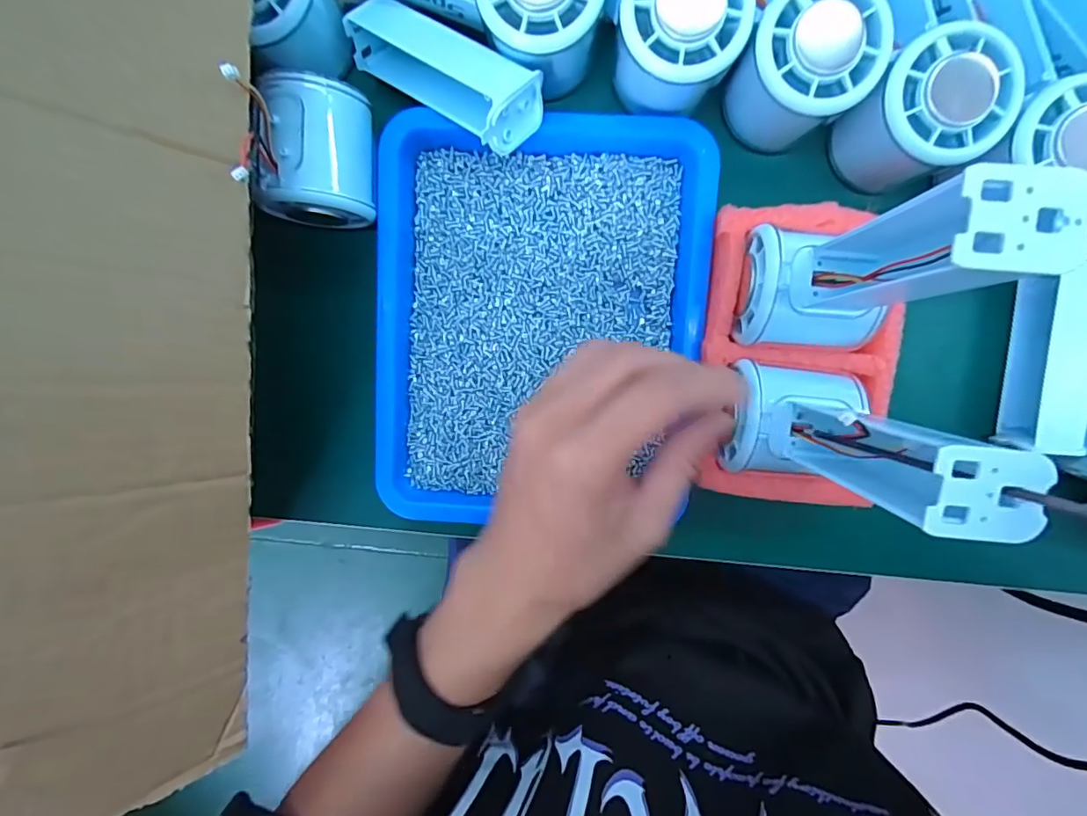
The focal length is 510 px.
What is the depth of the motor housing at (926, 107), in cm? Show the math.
Opposite edges: (1008, 37), (856, 190)
Real size ≈ 10.3 cm
Size in the image = √((1008 − 856)² + (190 − 37)²) = 216 px
Distance from the camera = focal length × real size ÷ size in the image = 510 × 10.3 ÷ 216 = 24.3 cm
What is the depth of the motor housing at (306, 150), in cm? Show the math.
Opposite edges: (311, 73), (312, 226)
Real size ≈ 7.7 cm
Size in the image = √((312 − 311)² + (226 − 73)²) = 153 px
Distance from the camera = focal length × real size ÷ size in the image = 510 × 7.7 ÷ 153 = 25.7 cm
